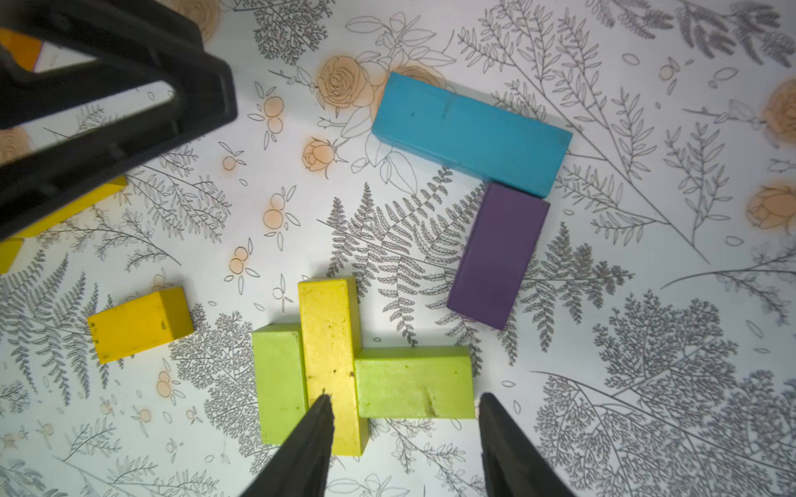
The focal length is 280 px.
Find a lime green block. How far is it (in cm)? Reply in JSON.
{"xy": [413, 382], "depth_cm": 14.2}
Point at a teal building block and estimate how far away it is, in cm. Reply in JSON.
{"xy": [504, 147], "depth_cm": 12.8}
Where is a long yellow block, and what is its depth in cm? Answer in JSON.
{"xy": [327, 297], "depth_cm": 14.7}
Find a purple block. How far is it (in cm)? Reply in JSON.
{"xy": [510, 220], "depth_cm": 12.9}
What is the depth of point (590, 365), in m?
0.14
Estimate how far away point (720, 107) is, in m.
0.13
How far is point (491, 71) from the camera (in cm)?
14.1
